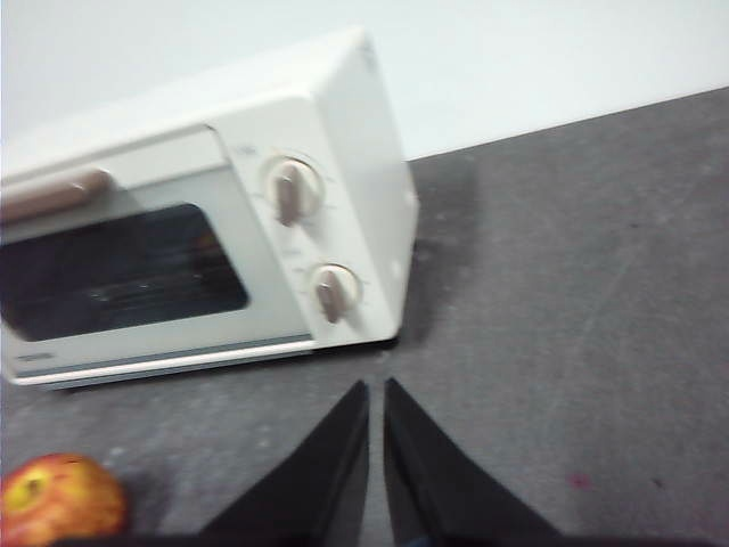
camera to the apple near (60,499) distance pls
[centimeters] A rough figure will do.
28 centimetres
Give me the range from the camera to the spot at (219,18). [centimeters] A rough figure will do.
65 centimetres
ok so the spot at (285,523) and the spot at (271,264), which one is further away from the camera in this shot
The spot at (271,264)
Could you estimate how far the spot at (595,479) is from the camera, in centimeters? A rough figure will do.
27 centimetres
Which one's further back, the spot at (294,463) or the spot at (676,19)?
The spot at (676,19)
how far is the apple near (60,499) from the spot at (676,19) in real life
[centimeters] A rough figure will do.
75 centimetres
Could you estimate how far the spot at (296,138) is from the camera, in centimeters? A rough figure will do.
29 centimetres
